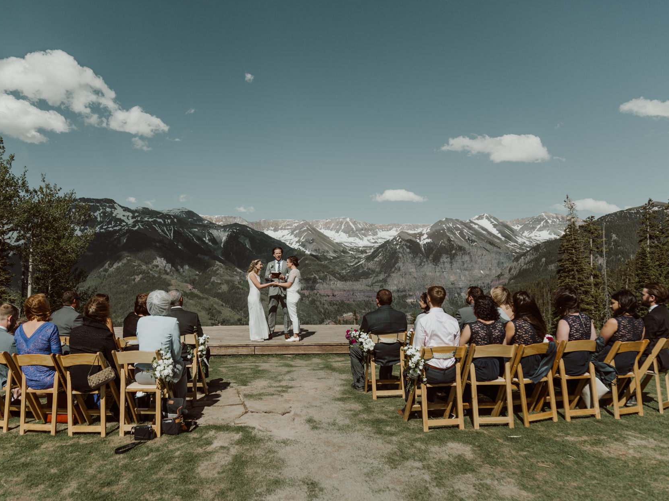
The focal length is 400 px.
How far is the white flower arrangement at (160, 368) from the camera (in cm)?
492.2
